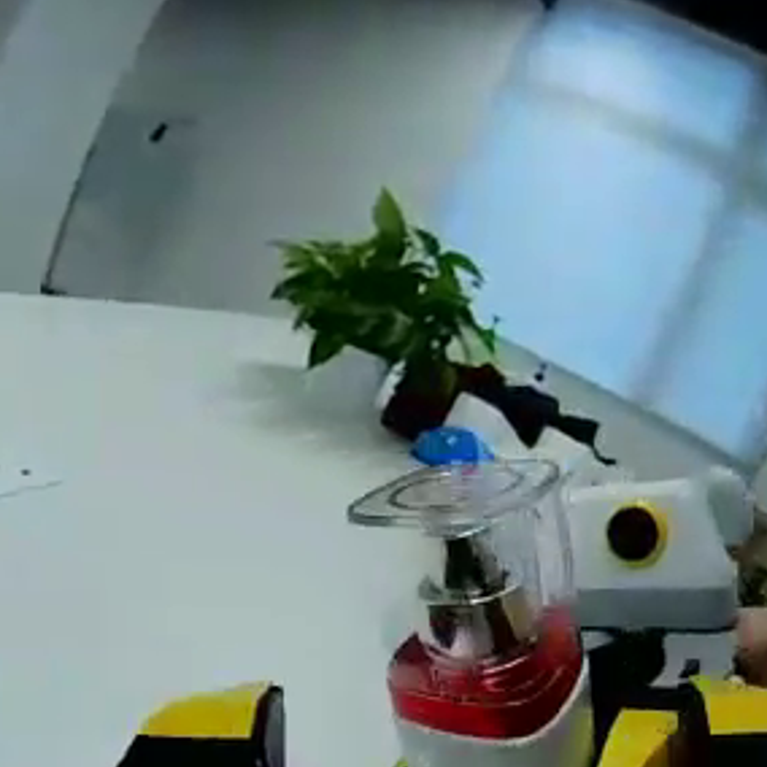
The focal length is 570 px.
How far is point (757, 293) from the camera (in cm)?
199.4
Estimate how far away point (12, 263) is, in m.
2.016
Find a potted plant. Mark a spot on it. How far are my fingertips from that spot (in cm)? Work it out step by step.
Where the fingertips would meet: pixel (452, 667), depth ≈ 12.4 cm
Potted plant: pixel (387, 295), depth ≈ 89.0 cm
Ahead = object depth - fingertip depth = 89.0 - 12.4 = 76.6 cm
Right of the fingertips ≈ -12.0 cm
Down from the fingertips ≈ -29.3 cm
Total distance = sqrt(ahead^2 + right^2 + down^2) = sqrt(76.6^2 + (-12.0)^2 + (-29.3)^2) = 82.9 cm
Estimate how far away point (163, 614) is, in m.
0.354
